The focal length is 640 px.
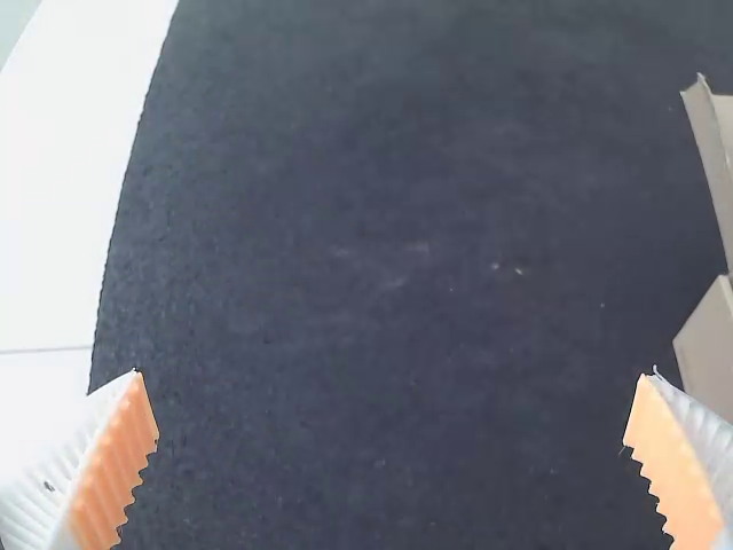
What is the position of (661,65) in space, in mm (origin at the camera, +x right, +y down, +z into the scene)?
(271, -225, 555)

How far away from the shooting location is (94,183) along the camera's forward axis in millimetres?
492

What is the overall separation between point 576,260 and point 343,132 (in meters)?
0.21

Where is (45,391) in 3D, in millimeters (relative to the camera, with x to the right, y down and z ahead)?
(-258, 77, 393)

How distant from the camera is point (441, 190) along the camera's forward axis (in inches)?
18.36

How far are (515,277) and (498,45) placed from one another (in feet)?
0.87

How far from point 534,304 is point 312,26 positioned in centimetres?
36.5

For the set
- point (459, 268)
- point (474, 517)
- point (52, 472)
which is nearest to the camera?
point (52, 472)

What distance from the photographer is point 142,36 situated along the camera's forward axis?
61.0cm

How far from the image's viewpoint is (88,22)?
647mm

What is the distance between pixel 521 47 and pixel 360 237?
27.1 cm

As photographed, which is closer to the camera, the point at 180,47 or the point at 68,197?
the point at 68,197

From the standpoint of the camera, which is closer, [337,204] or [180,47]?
[337,204]

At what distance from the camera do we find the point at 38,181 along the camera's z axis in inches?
19.84

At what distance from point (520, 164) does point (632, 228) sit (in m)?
0.10

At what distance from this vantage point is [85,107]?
552 mm

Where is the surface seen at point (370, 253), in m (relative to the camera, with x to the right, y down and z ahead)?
(-0.017, -0.022, 0.438)

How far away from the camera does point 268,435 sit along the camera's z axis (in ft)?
1.22

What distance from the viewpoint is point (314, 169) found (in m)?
0.48

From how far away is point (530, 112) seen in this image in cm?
51.1

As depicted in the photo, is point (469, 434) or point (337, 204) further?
point (337, 204)

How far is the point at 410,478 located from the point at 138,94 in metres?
0.45

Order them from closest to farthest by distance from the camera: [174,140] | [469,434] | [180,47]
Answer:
1. [469,434]
2. [174,140]
3. [180,47]
